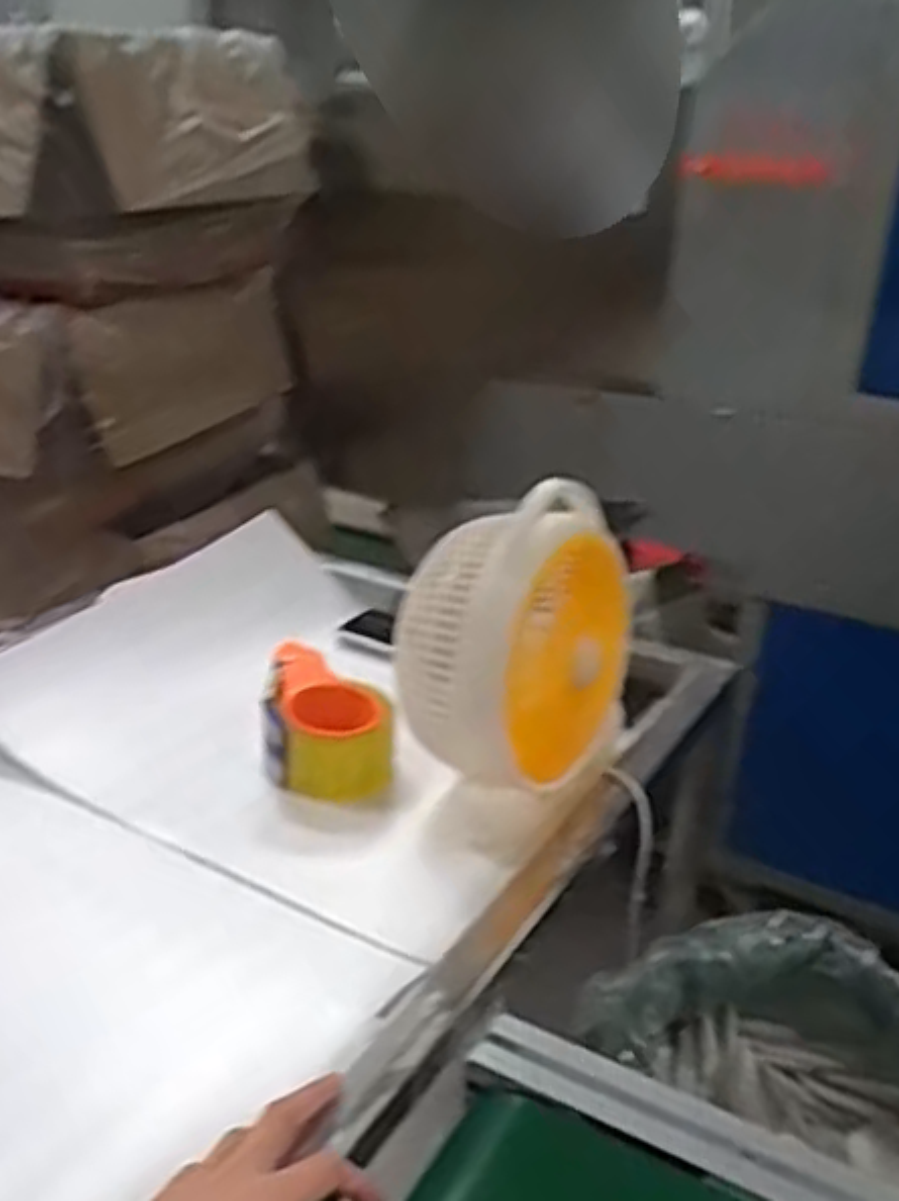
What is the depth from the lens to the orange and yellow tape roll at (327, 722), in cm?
92.9
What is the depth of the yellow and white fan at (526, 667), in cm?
85.5
